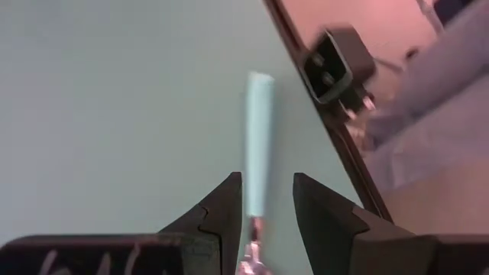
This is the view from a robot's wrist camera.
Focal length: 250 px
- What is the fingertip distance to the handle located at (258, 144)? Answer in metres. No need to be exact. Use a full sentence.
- The gap between the jaw tips and the handle located at (258, 144) is about 0.08 metres.
